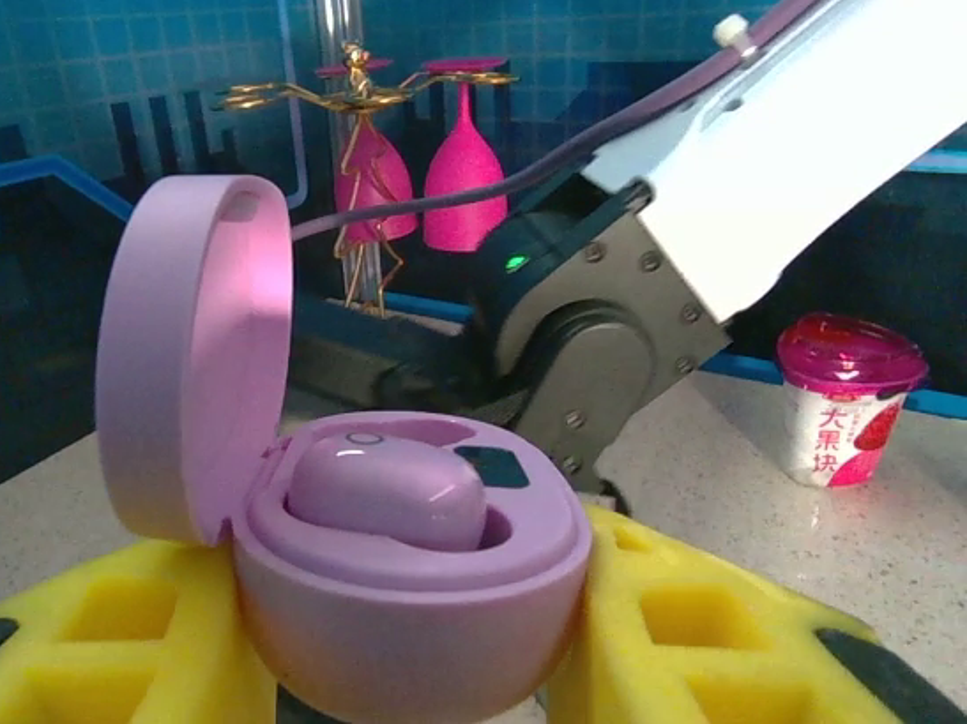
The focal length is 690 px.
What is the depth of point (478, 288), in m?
0.240
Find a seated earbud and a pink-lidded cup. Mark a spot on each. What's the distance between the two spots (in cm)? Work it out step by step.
Seated earbud: pixel (375, 484), depth: about 7.5 cm
Pink-lidded cup: pixel (851, 371), depth: about 46.9 cm
Difference across the image: about 31.4 cm
Depth difference = 46.9 - 7.5 = 39.4 cm
Straight-line distance = sqrt(difference across the image^2 + depth difference^2) = sqrt(31.4^2 + 39.4^2) = 50.4 cm
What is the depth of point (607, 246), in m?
0.197
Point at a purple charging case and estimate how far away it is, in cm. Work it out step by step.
Pixel: (379, 627)
Opposite edges: (113, 270), (533, 689)
Size in the image = sqrt((533 - 113)^2 + (689 - 270)^2) = 593 px
True size: about 6.2 cm
Distance = focal length * true size / size in the image = 690 * 6.2 / 593 = 7.2 cm
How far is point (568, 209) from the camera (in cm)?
23.7
